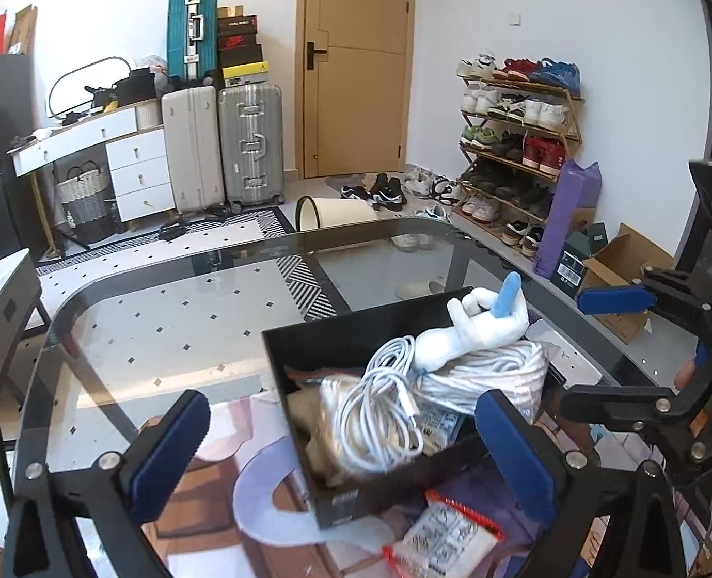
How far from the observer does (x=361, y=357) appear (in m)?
0.25

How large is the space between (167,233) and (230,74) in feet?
3.09

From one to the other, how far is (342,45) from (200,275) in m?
2.22

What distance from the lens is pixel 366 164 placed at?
246.3 centimetres

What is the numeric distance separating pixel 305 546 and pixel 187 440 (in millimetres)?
133

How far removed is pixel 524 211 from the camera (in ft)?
4.55

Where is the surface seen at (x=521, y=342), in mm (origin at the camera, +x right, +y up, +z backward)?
(108, -34, -185)

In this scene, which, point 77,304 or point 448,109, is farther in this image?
point 448,109

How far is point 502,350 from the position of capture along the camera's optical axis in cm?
18.7

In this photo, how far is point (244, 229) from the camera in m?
1.52

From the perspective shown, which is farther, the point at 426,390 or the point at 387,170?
the point at 387,170

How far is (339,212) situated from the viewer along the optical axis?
119.0 cm

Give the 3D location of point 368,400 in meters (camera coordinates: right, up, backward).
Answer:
(0.007, -0.059, -0.162)

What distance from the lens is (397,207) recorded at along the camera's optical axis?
1772mm

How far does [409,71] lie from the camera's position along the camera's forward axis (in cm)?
210.8

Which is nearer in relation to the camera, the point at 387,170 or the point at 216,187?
the point at 216,187

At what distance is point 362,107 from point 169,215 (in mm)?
1602

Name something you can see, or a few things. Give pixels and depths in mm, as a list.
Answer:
- red-edged packet (444, 550): 128 mm
- white plush toy (480, 328): 188 mm
- printed mat (222, 478): 178 mm
- black box (294, 370): 223 mm
